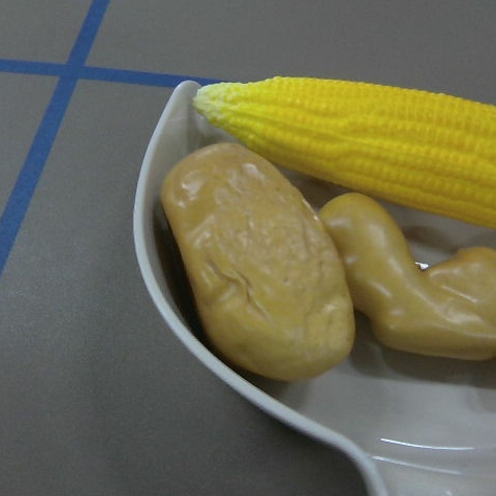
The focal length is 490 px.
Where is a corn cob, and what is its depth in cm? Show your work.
Pixel: (478, 163)
Endpoints: (390, 201), (415, 90)
Size in pixels = √((415 − 390)² + (201 − 90)²) = 114 px
True size ≈ 4.4 cm
Distance from the camera = focal length × true size ÷ size in pixels = 490 × 4.4 ÷ 114 = 18.9 cm
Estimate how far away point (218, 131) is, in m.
0.21
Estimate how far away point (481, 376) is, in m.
0.20
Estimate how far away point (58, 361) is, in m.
0.19
